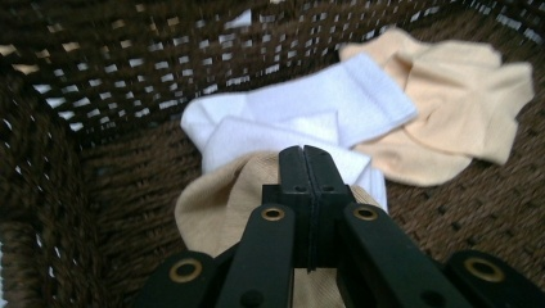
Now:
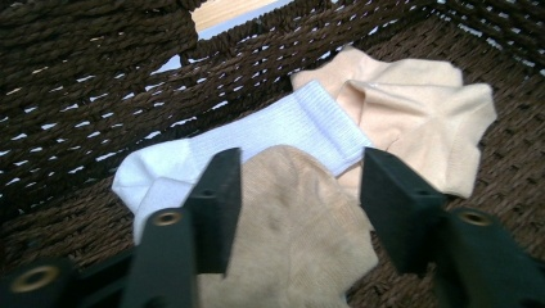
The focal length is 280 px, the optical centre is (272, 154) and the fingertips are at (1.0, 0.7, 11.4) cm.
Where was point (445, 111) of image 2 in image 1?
[486, 86]
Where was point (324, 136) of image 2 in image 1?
[371, 100]
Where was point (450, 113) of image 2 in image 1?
[490, 88]
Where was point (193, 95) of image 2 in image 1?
[256, 52]
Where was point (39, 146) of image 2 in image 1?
[122, 81]
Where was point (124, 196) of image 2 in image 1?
[191, 133]
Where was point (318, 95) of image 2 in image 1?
[366, 65]
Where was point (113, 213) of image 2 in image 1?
[176, 152]
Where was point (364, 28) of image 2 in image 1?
[407, 14]
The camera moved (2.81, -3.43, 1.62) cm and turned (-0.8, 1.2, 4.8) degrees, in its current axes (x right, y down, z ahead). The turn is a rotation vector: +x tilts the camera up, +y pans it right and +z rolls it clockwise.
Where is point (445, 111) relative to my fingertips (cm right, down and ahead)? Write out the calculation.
Same point in image 1: (486, 86)
Lens distortion: small
Corrected for the turn = (486, 86) rotated by (0.8, -1.2, -4.8) degrees = (471, 66)
Shift in y = 66 - 111 = -45 px
Pixels from centre = 66 - 154 = -88 px
Depth = (focal length × move down - pixels from centre × move ahead) / shift = (280 × (-3.43) - (-88) × 1.62) / (-45) = (-960.4 - (-142.56)) / (-45) = -817.84 / (-45) = 18.2 cm
Right of the camera = (x - centre x) × depth / focal length = (445 - 272) × 18.2 / 280 = 11.2 cm
Down from the camera = (y - centre y) × depth / focal length = (111 - 154) × 18.2 / 280 = -2.8 cm
Offset = (right, down, depth) - fingertips = (11.2, -2.8, 18.2) - (1.0, 0.7, 11.4) = (10.2, -3.5, 6.8) cm
Between the fingers? no
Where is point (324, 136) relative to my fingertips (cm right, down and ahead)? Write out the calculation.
Same point in image 1: (371, 100)
Lens distortion: small
Corrected for the turn = (371, 100) rotated by (0.8, -1.2, -4.8) degrees = (360, 89)
Shift in y = 89 - 136 = -47 px
Pixels from centre = 89 - 154 = -65 px
Depth = (focal length × move down - pixels from centre × move ahead) / shift = (280 × (-3.43) - (-65) × 1.62) / (-47) = (-960.4 - (-105.3)) / (-47) = -855.1 / (-47) = 18.2 cm
Right of the camera = (x - centre x) × depth / focal length = (324 - 272) × 18.2 / 280 = 3.4 cm
Down from the camera = (y - centre y) × depth / focal length = (136 - 154) × 18.2 / 280 = -1.2 cm
Offset = (right, down, depth) - fingertips = (3.4, -1.2, 18.2) - (1.0, 0.7, 11.4) = (2.4, -1.9, 6.8) cm
Between the fingers? no
